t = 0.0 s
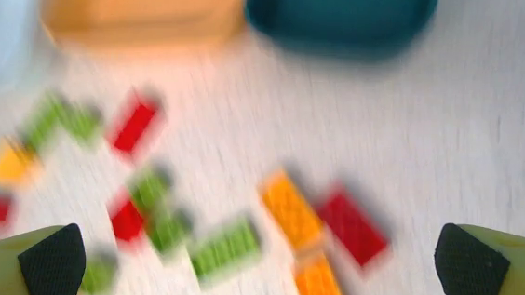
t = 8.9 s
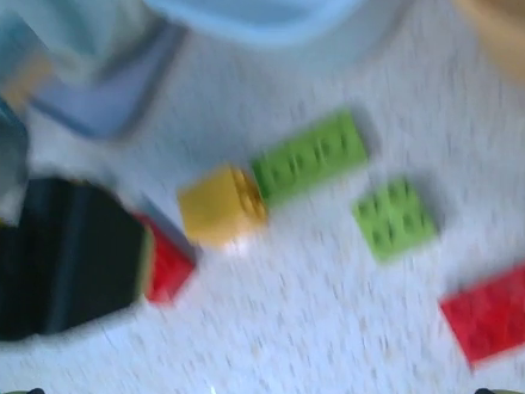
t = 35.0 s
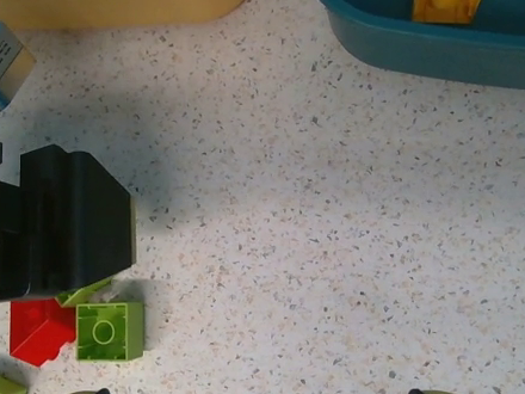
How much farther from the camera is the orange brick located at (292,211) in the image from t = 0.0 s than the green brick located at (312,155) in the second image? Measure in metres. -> 0.048 m
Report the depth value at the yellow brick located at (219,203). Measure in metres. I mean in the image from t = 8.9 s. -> around 0.260 m
